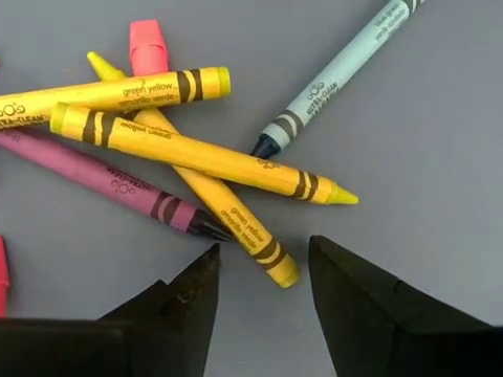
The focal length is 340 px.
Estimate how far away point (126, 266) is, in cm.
10.3
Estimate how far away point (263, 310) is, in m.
0.107
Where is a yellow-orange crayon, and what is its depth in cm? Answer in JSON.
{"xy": [85, 125], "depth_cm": 8.5}
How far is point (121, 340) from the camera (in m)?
0.035
